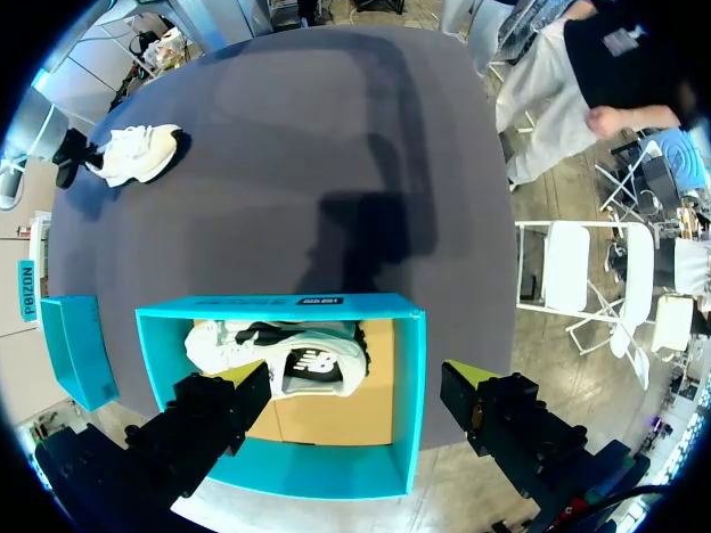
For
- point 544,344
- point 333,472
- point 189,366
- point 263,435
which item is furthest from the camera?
point 544,344

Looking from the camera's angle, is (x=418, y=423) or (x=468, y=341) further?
(x=468, y=341)

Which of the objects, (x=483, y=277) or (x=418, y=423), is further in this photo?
(x=483, y=277)

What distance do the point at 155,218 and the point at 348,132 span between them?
1.369ft

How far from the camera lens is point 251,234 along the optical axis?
36.5 cm

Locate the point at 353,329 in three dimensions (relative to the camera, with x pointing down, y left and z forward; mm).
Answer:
(92, 3, 342)

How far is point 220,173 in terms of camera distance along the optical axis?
363 millimetres

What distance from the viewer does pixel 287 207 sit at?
366mm

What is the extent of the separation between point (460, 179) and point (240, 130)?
1.346 ft

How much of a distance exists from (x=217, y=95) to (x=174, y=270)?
38.5cm

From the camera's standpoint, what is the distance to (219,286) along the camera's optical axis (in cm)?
36.4

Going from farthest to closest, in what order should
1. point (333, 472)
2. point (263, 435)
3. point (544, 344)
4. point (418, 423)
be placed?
point (544, 344) → point (263, 435) → point (333, 472) → point (418, 423)

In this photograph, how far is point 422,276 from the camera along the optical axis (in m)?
0.37

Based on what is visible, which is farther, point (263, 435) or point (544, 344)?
point (544, 344)

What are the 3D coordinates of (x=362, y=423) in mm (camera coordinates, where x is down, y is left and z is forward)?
(277, -13, 363)

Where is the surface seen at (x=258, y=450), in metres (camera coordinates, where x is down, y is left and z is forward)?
(0.342, 0.184, 0.325)

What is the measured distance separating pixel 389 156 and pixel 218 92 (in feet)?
1.34

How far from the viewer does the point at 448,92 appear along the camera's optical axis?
36.9cm

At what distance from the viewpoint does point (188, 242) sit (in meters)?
0.36

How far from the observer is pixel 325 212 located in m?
0.37

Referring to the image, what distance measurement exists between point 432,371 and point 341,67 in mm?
607

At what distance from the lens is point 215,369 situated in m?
0.29

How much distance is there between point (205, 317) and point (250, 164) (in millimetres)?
273
